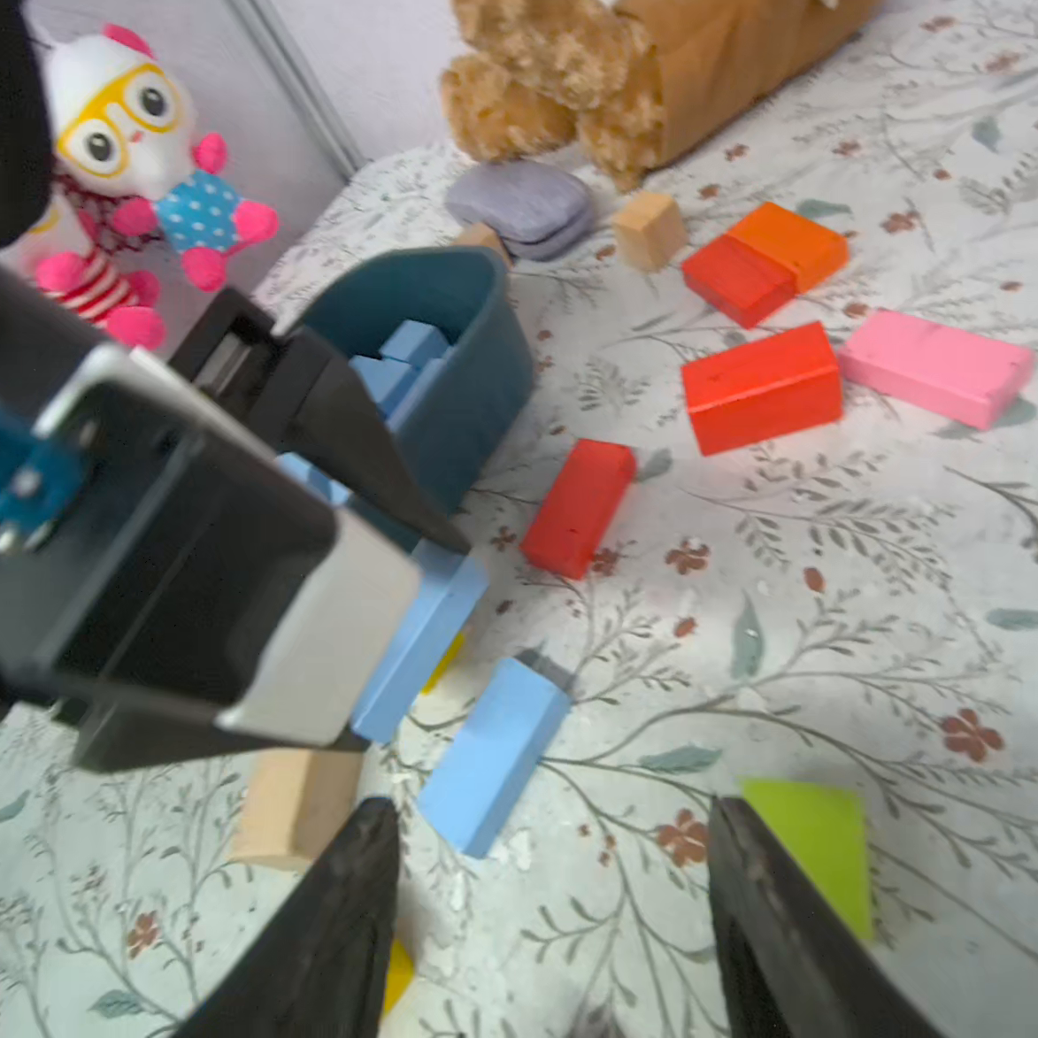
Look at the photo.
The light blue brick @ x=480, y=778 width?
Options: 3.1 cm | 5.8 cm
3.1 cm
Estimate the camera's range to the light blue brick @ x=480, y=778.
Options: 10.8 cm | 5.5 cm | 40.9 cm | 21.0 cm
21.0 cm
